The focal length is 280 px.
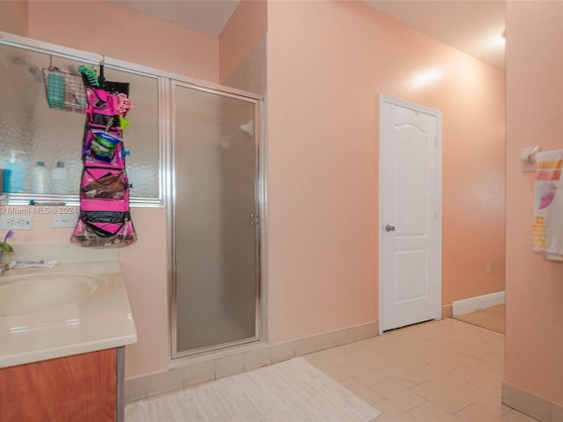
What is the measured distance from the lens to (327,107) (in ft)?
7.77

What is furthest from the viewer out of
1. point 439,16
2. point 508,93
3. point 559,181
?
point 439,16

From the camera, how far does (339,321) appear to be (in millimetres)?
2420

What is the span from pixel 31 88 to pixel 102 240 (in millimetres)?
921

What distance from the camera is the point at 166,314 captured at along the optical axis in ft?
5.79

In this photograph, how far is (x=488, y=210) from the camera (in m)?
3.50

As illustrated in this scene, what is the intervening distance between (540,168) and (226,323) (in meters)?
2.13

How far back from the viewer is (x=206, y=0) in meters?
2.50

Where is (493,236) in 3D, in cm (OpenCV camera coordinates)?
(258, 31, 353)

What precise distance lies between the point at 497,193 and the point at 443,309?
1.70 meters

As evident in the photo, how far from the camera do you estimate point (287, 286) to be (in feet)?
7.12

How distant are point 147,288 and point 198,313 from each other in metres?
0.43

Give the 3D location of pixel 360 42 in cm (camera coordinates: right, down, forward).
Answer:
(71, -153, 255)

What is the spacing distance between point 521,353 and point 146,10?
3925mm

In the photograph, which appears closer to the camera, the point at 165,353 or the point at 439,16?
the point at 165,353

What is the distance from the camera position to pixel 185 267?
6.22 feet

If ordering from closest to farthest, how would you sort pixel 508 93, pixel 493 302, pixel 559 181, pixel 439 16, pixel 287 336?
pixel 559 181 < pixel 508 93 < pixel 287 336 < pixel 439 16 < pixel 493 302

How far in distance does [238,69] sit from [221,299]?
78.7 inches

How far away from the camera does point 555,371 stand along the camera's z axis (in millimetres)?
1513

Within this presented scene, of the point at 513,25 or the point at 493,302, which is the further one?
the point at 493,302

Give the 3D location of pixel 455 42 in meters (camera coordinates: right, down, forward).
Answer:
(1.88, -1.84, 3.11)

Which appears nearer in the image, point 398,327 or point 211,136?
point 211,136

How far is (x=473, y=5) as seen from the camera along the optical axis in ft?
8.58
